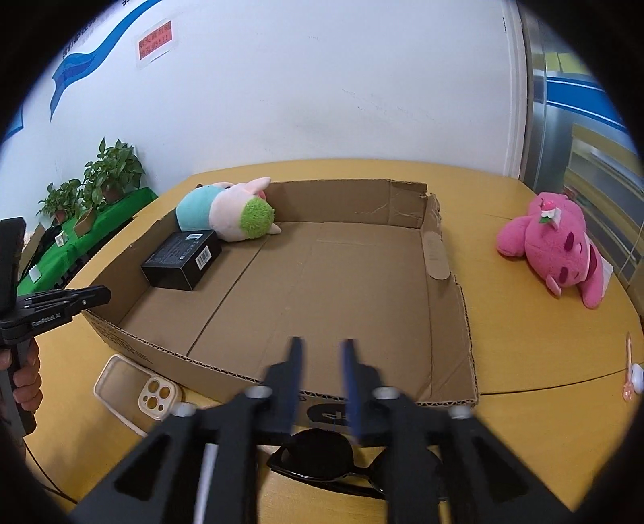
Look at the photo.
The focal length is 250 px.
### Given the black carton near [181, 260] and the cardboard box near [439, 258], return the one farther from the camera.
The black carton

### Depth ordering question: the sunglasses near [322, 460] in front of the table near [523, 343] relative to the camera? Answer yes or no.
Yes

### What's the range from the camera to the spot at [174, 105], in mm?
736 mm

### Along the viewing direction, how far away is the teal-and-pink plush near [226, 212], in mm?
358 mm

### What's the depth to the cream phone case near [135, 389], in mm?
212 mm

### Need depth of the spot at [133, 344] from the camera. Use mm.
182 mm

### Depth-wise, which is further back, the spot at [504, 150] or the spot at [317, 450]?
The spot at [504, 150]

